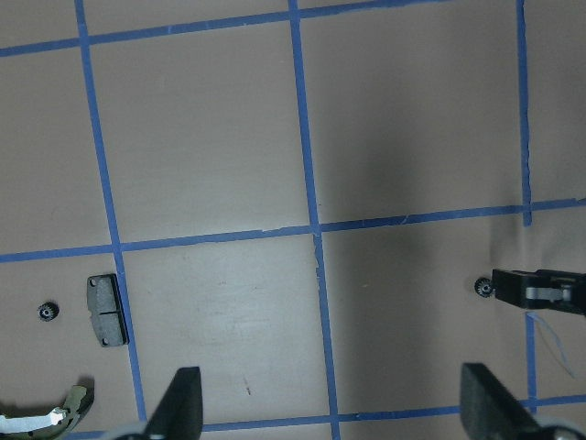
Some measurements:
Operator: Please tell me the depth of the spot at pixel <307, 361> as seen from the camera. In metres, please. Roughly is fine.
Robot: 0.52
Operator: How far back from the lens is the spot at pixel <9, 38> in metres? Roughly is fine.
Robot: 0.48
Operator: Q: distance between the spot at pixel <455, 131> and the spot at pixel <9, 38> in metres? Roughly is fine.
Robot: 0.52
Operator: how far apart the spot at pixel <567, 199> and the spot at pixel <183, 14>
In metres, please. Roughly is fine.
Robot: 0.48
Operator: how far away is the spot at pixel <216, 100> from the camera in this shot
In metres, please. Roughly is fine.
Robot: 0.48
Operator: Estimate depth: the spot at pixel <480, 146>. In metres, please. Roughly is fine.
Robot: 0.48
